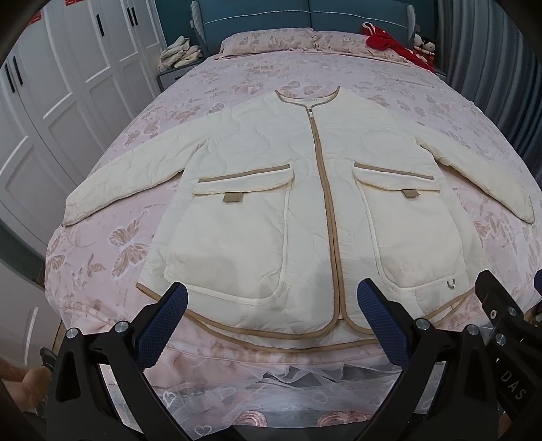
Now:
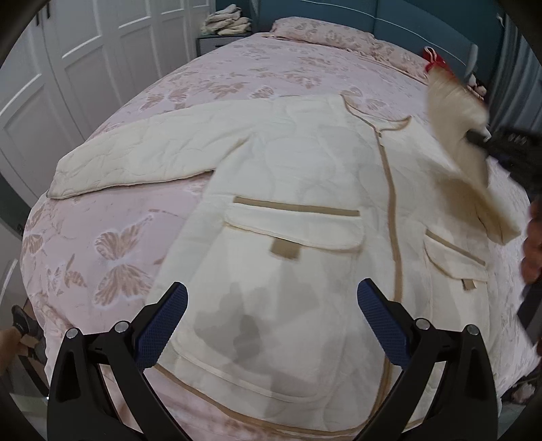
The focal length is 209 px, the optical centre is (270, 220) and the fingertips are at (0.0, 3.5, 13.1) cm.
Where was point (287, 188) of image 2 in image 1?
[235, 165]
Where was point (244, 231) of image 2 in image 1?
[205, 195]
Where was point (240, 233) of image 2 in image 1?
[203, 197]
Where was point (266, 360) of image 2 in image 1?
[231, 273]
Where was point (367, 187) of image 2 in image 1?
[296, 148]
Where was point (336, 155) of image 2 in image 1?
[271, 135]
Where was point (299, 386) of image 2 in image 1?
[258, 288]
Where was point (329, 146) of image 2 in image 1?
[265, 130]
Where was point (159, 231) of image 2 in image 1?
[153, 217]
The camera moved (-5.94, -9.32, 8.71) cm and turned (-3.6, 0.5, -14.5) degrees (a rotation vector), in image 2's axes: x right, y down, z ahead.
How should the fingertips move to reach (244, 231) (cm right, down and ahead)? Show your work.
Same point in image 1: (205, 195)
Lens distortion: small
Corrected for the turn = (205, 195) rotated by (3.6, -0.5, 14.5) degrees = (212, 166)
Parallax in y = 166 - 231 = -65 px
Pixels from centre = 166 - 220 = -54 px
Depth = (focal length × move down - pixels from centre × move ahead) / parallax = (209 × (-9.32) - (-54) × 8.71) / (-65) = (-1947.88 - (-470.34)) / (-65) = -1477.54 / (-65) = 22.7 cm
Right of the camera = (x - centre x) × depth / focal length = (244 - 270) × 22.7 / 209 = -2.8 cm
Down from the camera = (y - centre y) × depth / focal length = (231 - 220) × 22.7 / 209 = 1.2 cm
Offset = (right, down, depth) - fingertips = (-2.8, 1.2, 22.7) - (0.0, 3.5, 13.1) = (-2.8, -2.3, 9.6) cm
Between the fingers? no
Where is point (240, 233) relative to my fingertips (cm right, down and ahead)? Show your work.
Same point in image 1: (203, 197)
Lens distortion: small
Corrected for the turn = (203, 197) rotated by (3.6, -0.5, 14.5) degrees = (210, 167)
Parallax in y = 167 - 233 = -66 px
Pixels from centre = 167 - 220 = -53 px
Depth = (focal length × move down - pixels from centre × move ahead) / parallax = (209 × (-9.32) - (-53) × 8.71) / (-66) = (-1947.88 - (-461.63)) / (-66) = -1486.25 / (-66) = 22.5 cm
Right of the camera = (x - centre x) × depth / focal length = (240 - 270) × 22.5 / 209 = -3.2 cm
Down from the camera = (y - centre y) × depth / focal length = (233 - 220) × 22.5 / 209 = 1.4 cm
Offset = (right, down, depth) - fingertips = (-3.2, 1.4, 22.5) - (0.0, 3.5, 13.1) = (-3.2, -2.1, 9.4) cm
Between the fingers? no
